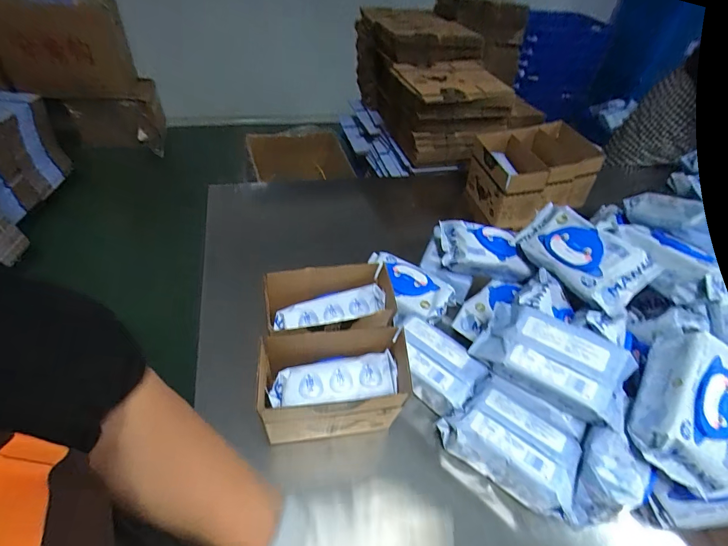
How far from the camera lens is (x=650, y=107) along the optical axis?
1.199 m

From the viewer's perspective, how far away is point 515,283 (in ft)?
2.454

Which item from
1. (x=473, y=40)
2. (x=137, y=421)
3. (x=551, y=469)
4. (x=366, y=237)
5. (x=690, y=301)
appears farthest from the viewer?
(x=366, y=237)

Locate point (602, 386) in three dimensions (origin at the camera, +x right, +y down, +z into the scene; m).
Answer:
(0.332, 0.158, 0.522)

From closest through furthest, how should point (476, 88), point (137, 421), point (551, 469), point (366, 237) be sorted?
point (137, 421) → point (551, 469) → point (476, 88) → point (366, 237)

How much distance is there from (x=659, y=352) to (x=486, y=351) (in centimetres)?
24.8

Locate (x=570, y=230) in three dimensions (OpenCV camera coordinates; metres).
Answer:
(0.362, -0.074, 0.656)

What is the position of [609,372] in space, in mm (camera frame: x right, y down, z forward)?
(348, 140, 532)

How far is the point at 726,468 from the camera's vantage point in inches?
18.83

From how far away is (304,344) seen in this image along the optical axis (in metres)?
0.514

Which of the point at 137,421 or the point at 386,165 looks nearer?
the point at 137,421

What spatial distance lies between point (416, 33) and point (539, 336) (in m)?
1.074

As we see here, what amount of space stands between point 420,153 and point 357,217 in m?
0.400

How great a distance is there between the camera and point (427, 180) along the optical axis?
1200mm

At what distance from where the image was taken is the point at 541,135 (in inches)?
41.22

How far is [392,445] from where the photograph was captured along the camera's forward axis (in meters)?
0.643

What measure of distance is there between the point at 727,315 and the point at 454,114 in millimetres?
758

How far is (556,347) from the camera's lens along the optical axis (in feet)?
1.824

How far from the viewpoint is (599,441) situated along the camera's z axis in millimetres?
527

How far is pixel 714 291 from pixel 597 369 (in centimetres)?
22.3

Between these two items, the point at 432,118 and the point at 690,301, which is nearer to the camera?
the point at 690,301

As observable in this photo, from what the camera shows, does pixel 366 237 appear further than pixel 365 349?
Yes

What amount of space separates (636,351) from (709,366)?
0.125m
